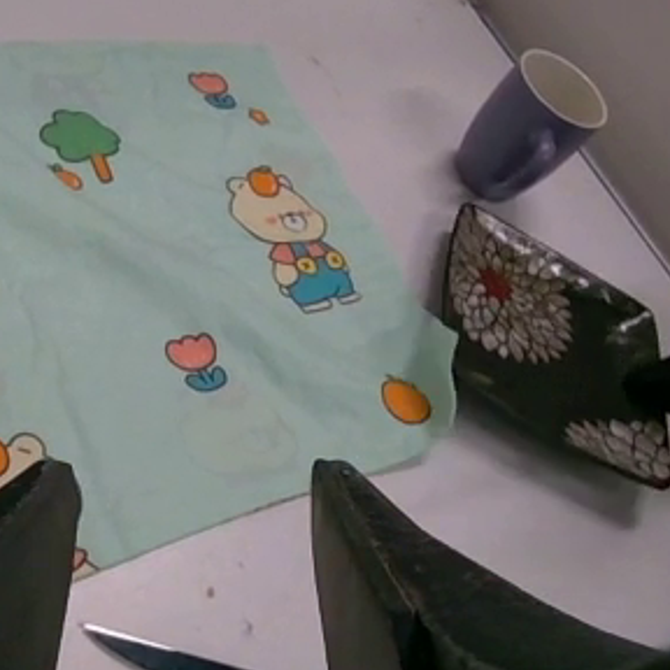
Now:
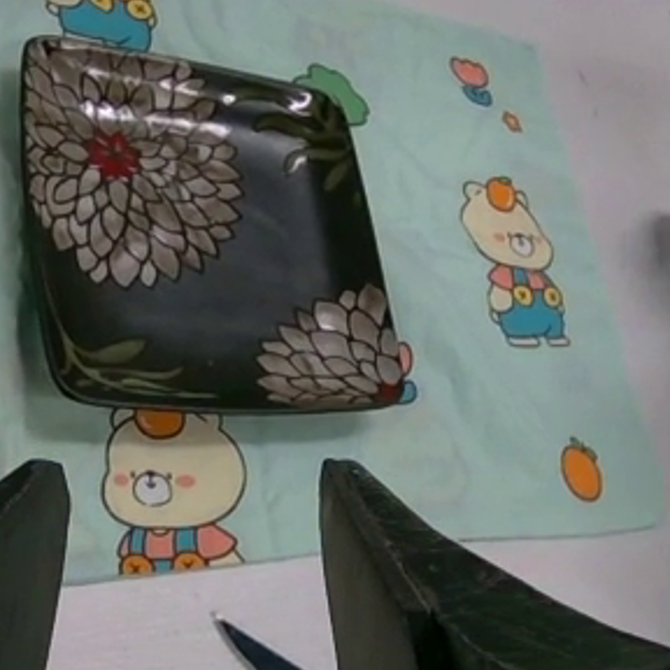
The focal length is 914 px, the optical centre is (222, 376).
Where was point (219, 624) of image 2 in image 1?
[90, 633]
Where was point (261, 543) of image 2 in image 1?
[110, 548]
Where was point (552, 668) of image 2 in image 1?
on the gripper
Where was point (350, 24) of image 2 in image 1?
[83, 67]
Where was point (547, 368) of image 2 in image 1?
[346, 323]
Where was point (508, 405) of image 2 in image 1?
[317, 365]
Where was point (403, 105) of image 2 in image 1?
[152, 126]
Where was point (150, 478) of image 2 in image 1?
out of view
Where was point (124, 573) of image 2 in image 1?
out of view
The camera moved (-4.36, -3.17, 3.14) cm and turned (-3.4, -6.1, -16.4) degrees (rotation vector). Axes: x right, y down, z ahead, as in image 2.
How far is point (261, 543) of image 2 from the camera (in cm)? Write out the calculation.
Match in image 1: (110, 548)
Lens distortion: small
Corrected for the turn = (110, 548) rotated by (3.4, 6.1, 16.4) degrees = (172, 468)
Disparity in x = 172 - 261 = -89 px
Pixels from centre = 172 - 222 = -50 px
Depth = (focal length · move right - pixels from centre · move ahead) / disparity = (914 · (-4.36) - (-50) · 3.14) / (-89) = (-3985.04 - (-157)) / (-89) = -3828.04 / (-89) = 43.0 cm
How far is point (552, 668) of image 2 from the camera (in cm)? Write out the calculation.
Match in image 1: it moves with the camera, so can't triangulate
Depth by eye ≈ 6.3 cm
